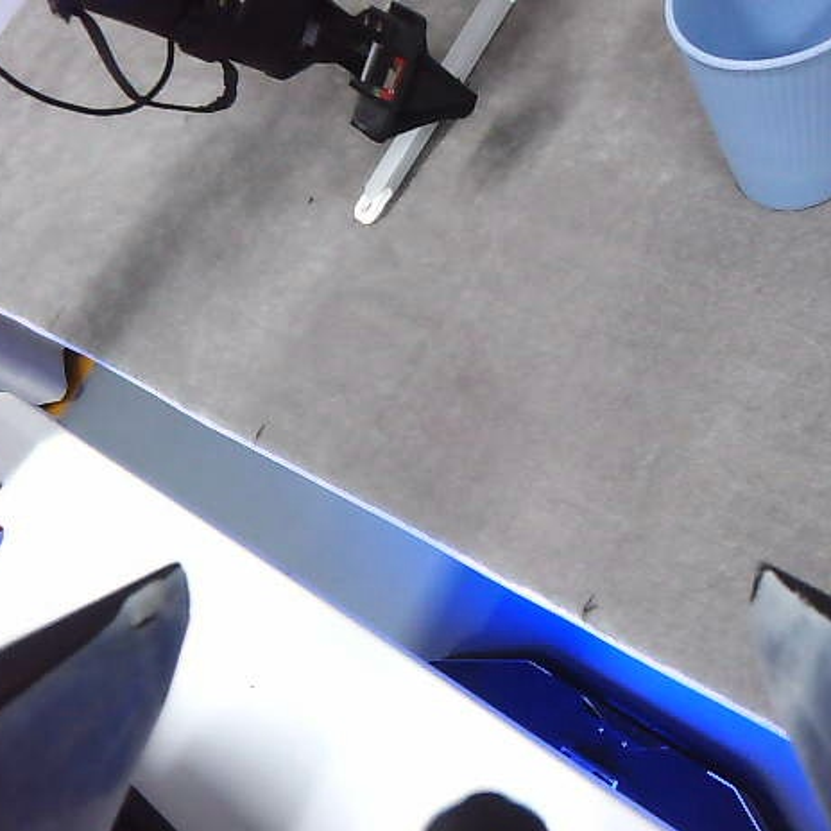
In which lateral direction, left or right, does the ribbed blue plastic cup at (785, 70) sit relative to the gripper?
Right

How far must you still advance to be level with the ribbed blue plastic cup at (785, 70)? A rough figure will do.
19 centimeters

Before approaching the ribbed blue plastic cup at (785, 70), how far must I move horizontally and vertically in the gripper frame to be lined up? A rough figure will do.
Right 11 centimeters and up 9 centimeters

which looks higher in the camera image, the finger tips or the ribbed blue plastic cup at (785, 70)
The ribbed blue plastic cup at (785, 70)

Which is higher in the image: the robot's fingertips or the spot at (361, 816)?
The robot's fingertips

